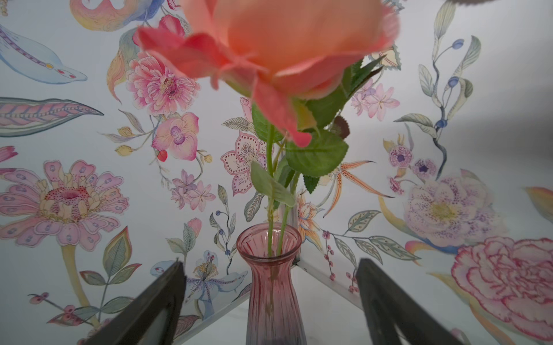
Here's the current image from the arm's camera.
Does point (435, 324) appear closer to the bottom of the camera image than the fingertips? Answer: yes
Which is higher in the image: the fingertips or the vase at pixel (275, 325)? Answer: the fingertips
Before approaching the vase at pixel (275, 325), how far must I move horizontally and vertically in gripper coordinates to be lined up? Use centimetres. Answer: 0.6 centimeters to the right; 21.4 centimeters down
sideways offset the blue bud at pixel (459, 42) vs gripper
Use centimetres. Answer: 26.6 centimeters to the right
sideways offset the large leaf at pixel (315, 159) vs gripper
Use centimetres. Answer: 3.6 centimeters to the right
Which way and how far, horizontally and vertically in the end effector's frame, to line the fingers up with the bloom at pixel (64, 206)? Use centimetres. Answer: 33.9 centimeters to the left; 11.0 centimeters down
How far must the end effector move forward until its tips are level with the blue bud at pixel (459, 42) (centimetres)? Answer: 25.6 centimeters
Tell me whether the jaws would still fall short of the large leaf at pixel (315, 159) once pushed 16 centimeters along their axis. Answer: no
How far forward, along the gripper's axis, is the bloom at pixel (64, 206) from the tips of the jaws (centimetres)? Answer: 18.9 centimeters
